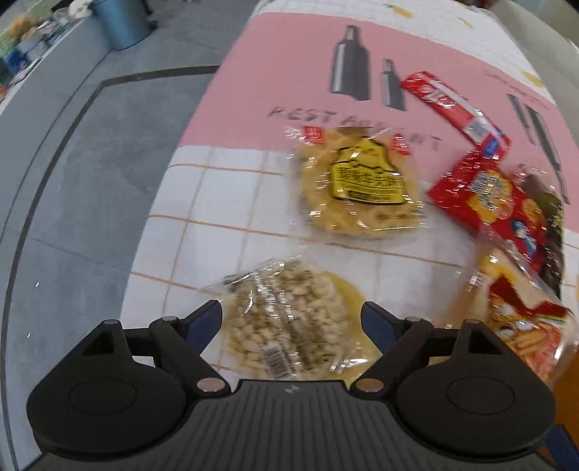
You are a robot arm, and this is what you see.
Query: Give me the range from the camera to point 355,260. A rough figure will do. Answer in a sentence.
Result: It's 185 millimetres away.
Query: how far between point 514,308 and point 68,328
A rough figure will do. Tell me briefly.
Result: ~873 millimetres
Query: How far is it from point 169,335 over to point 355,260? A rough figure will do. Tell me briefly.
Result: ~135 millimetres
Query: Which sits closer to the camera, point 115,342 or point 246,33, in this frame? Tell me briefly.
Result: point 115,342
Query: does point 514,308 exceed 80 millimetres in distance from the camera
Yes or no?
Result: yes
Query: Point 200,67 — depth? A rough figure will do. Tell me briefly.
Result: 812 millimetres.
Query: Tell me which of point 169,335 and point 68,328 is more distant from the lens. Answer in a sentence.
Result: Point 68,328 is the farther one.
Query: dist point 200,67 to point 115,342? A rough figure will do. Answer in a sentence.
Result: They're about 1049 millimetres apart.
